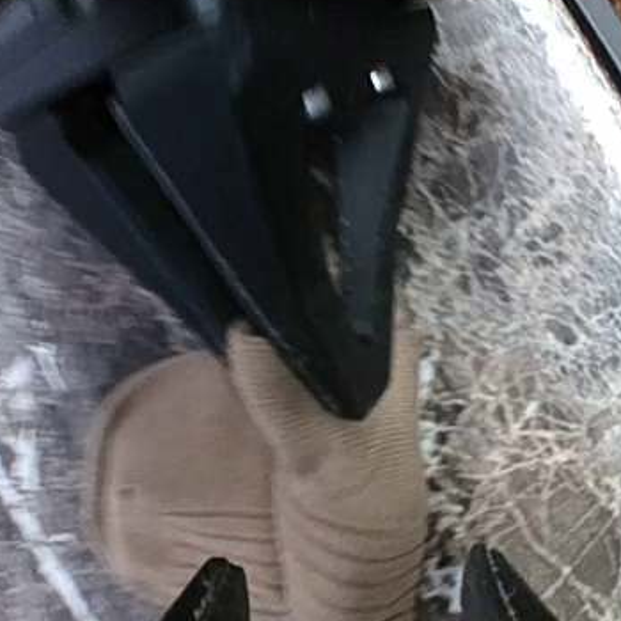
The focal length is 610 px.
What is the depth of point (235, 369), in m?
0.108
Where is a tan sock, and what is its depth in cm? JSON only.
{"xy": [350, 495], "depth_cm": 11.5}
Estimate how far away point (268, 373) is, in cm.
10.7
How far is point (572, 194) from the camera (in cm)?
13.4
